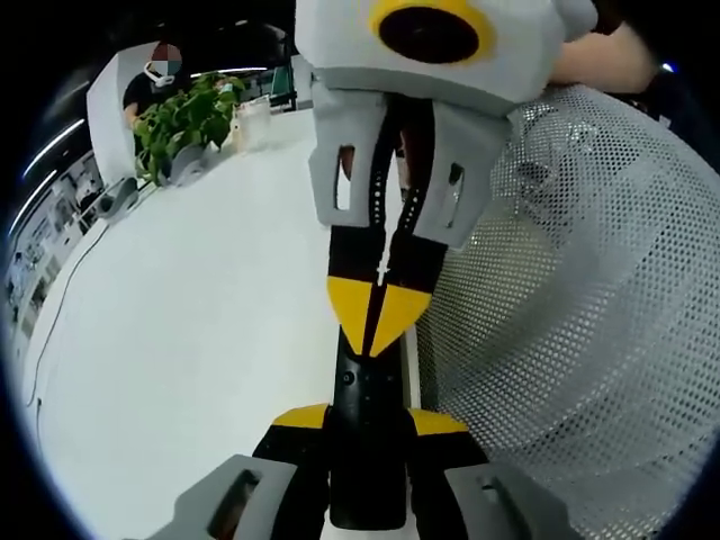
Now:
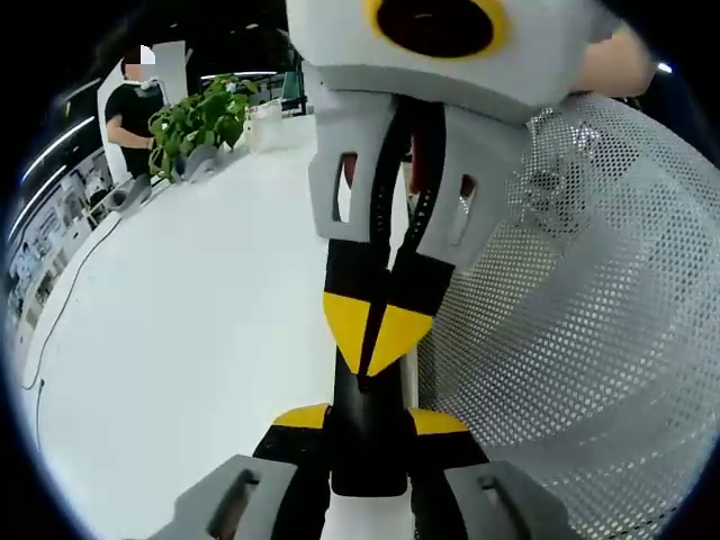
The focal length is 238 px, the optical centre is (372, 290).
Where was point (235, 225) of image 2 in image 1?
[221, 234]
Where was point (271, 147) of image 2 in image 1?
[260, 146]
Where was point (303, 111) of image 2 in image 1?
[293, 107]
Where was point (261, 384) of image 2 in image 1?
[256, 416]
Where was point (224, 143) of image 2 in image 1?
[211, 143]
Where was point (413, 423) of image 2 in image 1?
on the gripper
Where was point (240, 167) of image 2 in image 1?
[227, 166]
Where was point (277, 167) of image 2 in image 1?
[265, 167]
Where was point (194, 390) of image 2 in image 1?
[187, 421]
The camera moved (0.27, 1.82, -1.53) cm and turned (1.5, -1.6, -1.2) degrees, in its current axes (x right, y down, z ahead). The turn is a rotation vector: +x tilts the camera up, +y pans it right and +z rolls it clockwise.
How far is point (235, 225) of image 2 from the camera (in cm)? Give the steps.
Match in image 1: (221, 234)
Lens distortion: too large to triangulate
Depth ~ 26.1 cm
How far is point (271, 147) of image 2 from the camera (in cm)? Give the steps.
Match in image 1: (260, 146)
Lens distortion: too large to triangulate
Depth ~ 49.6 cm
